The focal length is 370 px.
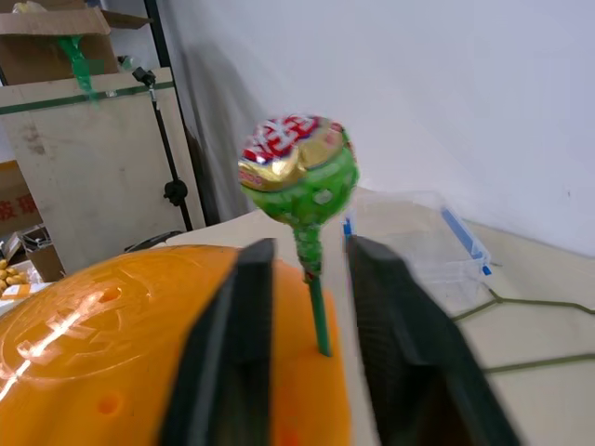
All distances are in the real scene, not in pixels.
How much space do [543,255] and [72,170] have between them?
0.936 metres

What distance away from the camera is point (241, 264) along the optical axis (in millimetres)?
87

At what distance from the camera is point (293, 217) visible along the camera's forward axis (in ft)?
0.316

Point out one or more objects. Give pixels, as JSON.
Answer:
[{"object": "thin green cord", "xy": [520, 301]}]

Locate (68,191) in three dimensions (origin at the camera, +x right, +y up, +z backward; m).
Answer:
(-0.526, 0.071, -0.849)

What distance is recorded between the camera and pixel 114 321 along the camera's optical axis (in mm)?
130

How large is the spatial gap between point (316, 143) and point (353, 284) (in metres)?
0.038

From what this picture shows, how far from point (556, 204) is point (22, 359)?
0.558m

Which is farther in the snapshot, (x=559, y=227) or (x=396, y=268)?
(x=559, y=227)

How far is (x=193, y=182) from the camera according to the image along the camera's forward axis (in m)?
1.008

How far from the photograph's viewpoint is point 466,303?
39.7 cm

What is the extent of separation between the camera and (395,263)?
7.9 centimetres

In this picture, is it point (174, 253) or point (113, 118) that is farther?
point (113, 118)

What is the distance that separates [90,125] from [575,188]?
937mm

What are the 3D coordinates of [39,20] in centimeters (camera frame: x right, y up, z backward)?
(-55.4, 44.1, -79.0)

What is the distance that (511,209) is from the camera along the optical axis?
0.518m

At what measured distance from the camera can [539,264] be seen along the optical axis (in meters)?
0.446

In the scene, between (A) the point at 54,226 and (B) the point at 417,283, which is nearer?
(B) the point at 417,283
